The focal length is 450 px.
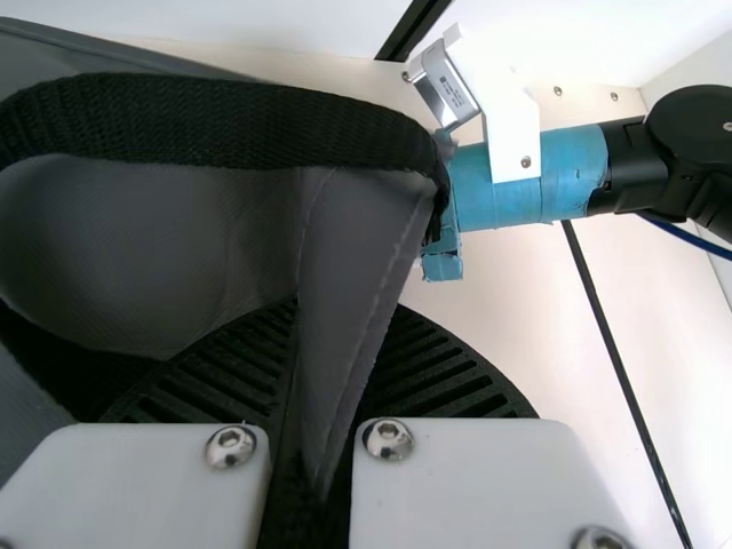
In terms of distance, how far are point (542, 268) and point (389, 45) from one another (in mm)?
285

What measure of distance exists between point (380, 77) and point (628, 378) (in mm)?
429

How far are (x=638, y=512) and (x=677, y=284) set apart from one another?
1.023ft

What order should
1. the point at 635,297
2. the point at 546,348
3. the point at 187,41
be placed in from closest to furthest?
the point at 187,41, the point at 546,348, the point at 635,297

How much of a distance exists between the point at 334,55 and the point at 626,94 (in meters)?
0.510

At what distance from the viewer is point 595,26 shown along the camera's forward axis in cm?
51.9

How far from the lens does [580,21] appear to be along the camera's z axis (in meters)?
0.501

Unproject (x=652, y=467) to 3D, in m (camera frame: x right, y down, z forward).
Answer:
(0.309, 0.215, 0.476)

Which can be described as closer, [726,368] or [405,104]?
[405,104]

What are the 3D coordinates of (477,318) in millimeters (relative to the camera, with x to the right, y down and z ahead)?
(106, 49, 425)

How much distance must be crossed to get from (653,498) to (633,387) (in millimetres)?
113

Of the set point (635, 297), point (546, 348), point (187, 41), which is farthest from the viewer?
point (635, 297)

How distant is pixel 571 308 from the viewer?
1.609ft

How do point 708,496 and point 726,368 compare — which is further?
point 726,368

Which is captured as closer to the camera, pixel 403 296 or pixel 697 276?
pixel 403 296

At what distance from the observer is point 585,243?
0.534 metres

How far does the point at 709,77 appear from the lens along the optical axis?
63.3 cm

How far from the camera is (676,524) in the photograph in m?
0.466

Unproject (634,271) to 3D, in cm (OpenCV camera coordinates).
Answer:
(34.2, 0.5, 56.4)

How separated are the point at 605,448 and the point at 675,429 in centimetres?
12.7

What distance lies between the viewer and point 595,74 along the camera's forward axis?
2.079 ft

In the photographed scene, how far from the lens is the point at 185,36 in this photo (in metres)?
0.363

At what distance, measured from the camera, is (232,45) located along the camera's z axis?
0.387 meters
